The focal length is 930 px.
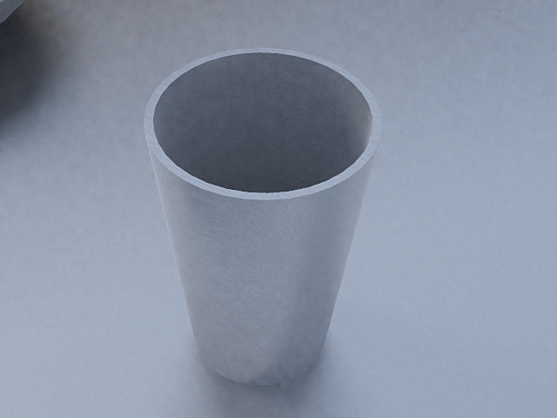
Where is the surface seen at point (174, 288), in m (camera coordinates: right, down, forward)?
(-0.045, 0.034, 0.400)

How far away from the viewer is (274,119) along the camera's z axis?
349 mm

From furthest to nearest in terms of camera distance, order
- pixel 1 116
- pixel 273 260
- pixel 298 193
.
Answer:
pixel 1 116 → pixel 273 260 → pixel 298 193

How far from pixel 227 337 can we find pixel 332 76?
10.2 centimetres

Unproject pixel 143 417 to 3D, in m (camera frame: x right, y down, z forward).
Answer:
(-0.051, 0.079, 0.355)

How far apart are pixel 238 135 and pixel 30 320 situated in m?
0.12

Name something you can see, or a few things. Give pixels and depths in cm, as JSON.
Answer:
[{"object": "cup", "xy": [259, 241], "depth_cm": 29.4}]

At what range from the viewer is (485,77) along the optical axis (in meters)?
0.51

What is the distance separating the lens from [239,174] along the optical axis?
1.192 feet

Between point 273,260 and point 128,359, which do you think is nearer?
point 273,260

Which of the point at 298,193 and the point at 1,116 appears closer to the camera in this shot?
the point at 298,193

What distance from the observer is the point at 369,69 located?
0.52 meters

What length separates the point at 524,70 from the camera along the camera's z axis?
20.36 inches

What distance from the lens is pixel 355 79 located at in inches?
12.65

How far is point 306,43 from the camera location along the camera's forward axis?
53.1 cm

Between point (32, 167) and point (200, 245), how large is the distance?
0.18 metres

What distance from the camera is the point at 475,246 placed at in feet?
1.39

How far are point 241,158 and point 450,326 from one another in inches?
4.48
